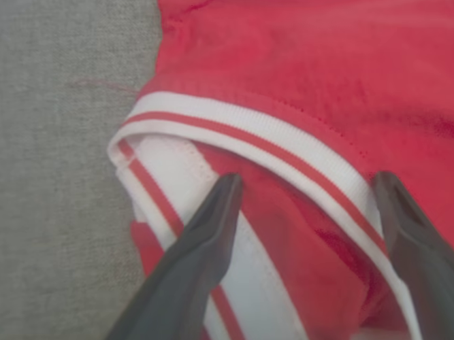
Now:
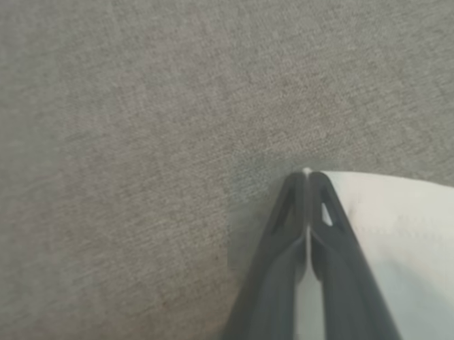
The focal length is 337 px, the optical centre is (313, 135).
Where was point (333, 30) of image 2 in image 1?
out of view
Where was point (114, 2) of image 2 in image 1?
out of view
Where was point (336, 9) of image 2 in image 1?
out of view
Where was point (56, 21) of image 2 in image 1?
out of view
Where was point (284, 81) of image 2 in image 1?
out of view
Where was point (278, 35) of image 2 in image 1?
out of view
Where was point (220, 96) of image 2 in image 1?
out of view
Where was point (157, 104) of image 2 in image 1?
out of view
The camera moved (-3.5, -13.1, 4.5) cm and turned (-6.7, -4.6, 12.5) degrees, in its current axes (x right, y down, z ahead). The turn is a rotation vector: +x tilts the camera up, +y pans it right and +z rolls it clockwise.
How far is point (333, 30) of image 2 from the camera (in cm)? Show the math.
Same point in image 1: out of view, so can't triangulate
Depth ≈ 12.4 cm
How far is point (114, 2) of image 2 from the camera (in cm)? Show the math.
Same point in image 1: out of view, so can't triangulate
Depth ≈ 11.8 cm
